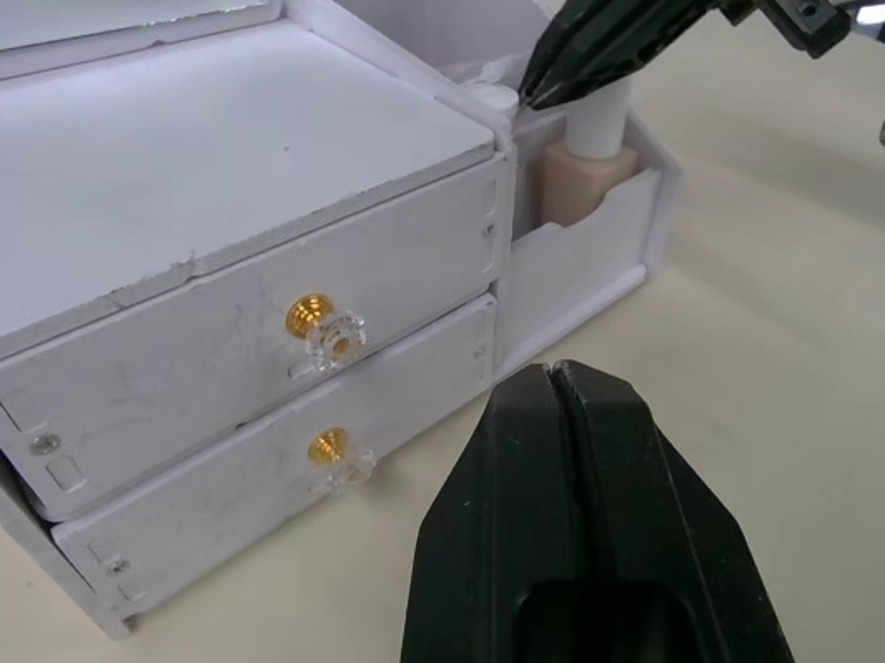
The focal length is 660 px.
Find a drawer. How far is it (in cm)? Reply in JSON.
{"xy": [102, 406], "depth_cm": 14.9}
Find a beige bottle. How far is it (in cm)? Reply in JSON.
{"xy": [586, 162], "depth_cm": 28.3}
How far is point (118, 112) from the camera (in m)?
0.216
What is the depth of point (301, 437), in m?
0.203
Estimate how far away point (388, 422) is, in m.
0.231
